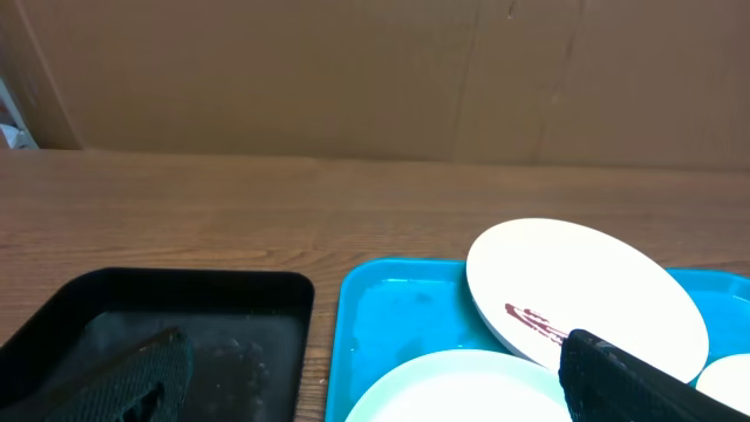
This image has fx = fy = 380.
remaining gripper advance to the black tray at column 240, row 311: 6.9 in
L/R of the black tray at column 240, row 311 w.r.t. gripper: left
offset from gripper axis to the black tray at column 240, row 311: left 4.4 in and down 5.5 in
